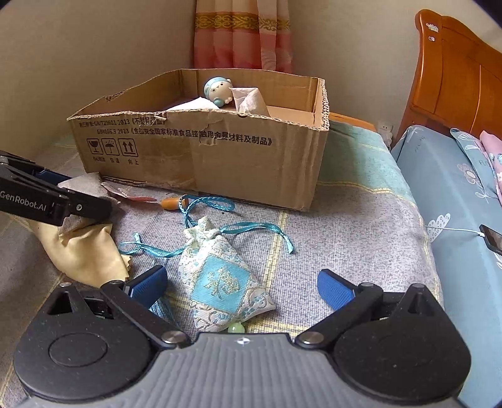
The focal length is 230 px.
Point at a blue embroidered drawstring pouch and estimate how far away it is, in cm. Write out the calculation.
Position in the image: (223, 282)
Edge pixels: (189, 299), (243, 259)
Size in the image = √((243 - 189)² + (299 - 259)²) = 67 px
Real size ≈ 4.0 cm
Distance = focal length × real size / size in the image = 230 × 4.0 / 67 = 13.7 cm
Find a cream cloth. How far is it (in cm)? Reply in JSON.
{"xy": [85, 251], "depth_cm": 14.3}
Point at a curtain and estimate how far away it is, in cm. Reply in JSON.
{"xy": [242, 34], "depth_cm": 60.1}
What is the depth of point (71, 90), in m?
0.313
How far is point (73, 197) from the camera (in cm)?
12.7
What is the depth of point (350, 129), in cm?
33.0
